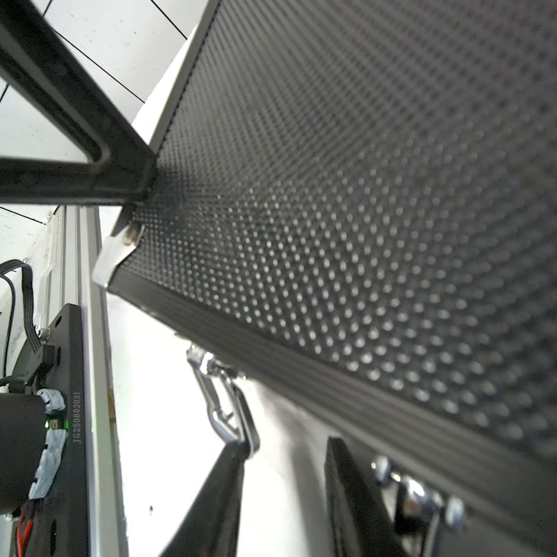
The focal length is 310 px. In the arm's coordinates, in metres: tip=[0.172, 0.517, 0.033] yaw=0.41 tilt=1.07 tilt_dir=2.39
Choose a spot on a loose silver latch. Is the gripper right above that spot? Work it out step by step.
Loose silver latch: pixel (220, 410)
Spot straight below the gripper: (314, 459)
Offset right in the image ≈ -0.024 m
Offset up in the image ≈ 0.014 m
Image right, in the arm's axes = (cos(yaw), sin(yaw)) = (cos(0.41), sin(0.41)) = (0.917, 0.399)
Image up, in the arm's axes = (-sin(yaw), cos(yaw)) = (-0.399, 0.917)
Move = offset right * image right + offset up * image up = -0.024 * (0.917, 0.399) + 0.014 * (-0.399, 0.917) = (-0.028, 0.003) m
Goal = tip + move = (0.172, 0.517) + (-0.028, 0.003) = (0.144, 0.520) m
Distance to move = sqrt((-0.028)^2 + 0.003^2) = 0.028 m
Lined up (within 0.02 m)? 0.028 >= 0.02, so no
